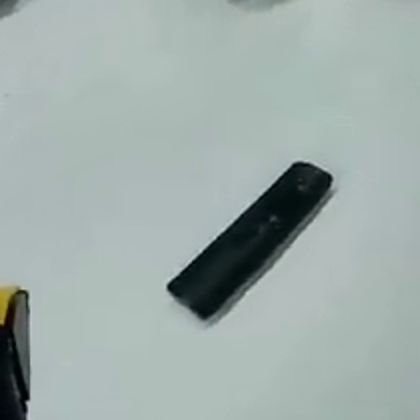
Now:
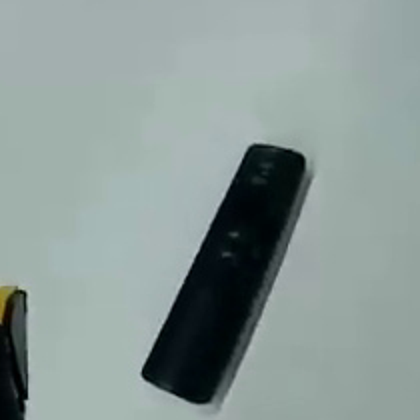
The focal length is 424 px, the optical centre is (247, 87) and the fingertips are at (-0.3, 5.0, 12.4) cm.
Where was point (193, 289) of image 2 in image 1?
[225, 241]
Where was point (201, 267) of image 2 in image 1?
[235, 230]
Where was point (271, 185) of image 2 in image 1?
[308, 192]
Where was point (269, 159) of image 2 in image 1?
[310, 174]
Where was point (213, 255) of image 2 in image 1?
[246, 225]
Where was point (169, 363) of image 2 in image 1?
[195, 283]
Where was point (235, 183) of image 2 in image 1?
[277, 184]
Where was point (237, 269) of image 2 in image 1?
[262, 238]
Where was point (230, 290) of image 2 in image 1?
[253, 251]
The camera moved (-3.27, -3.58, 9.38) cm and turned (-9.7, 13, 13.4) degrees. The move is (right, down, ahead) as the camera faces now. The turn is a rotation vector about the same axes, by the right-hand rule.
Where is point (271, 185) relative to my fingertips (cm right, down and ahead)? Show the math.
Same point in image 1: (308, 192)
Lens distortion: small
Without the rotation = (308, 192) rotated by (9.7, -13, -13.4) degrees = (225, 113)
Parallax in y = 113 - 185 = -72 px
Pixels from centre = 113 - 87 = 26 px
Depth = (focal length * move down - pixels from centre * move ahead) / parallax = (424 * (-3.58) - 26 * 9.38) / (-72) = (-1517.92 - 243.88) / (-72) = -1761.8 / (-72) = 24.5 cm
Right of the camera = (x - centre x) * depth / focal length = (271 - 247) * 24.5 / 424 = 1.4 cm
Down from the camera = (y - centre y) * depth / focal length = (185 - 87) * 24.5 / 424 = 5.7 cm
From the fingertips = (right, down, depth) - fingertips = (1.4, 5.7, 24.5) - (-0.3, 5.0, 12.4) = (1.7, 0.7, 12.1) cm
Would the fingertips close on that exact spot? no
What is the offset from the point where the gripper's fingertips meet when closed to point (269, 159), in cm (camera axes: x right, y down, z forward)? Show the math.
Same point in image 1: (310, 174)
Lens distortion: small
Without the rotation = (310, 174) rotated by (9.7, -13, -13.4) degrees = (223, 96)
Parallax in y = 96 - 159 = -63 px
Pixels from centre = 96 - 87 = 9 px
Depth = (focal length * move down - pixels from centre * move ahead) / parallax = (424 * (-3.58) - 9 * 9.38) / (-63) = (-1517.92 - 84.42) / (-63) = -1602.34 / (-63) = 25.4 cm
Right of the camera = (x - centre x) * depth / focal length = (269 - 247) * 25.4 / 424 = 1.3 cm
Down from the camera = (y - centre y) * depth / focal length = (159 - 87) * 25.4 / 424 = 4.3 cm
From the fingertips = (right, down, depth) - fingertips = (1.3, 4.3, 25.4) - (-0.3, 5.0, 12.4) = (1.6, -0.7, 13.0) cm
Would the fingertips close on that exact spot? no
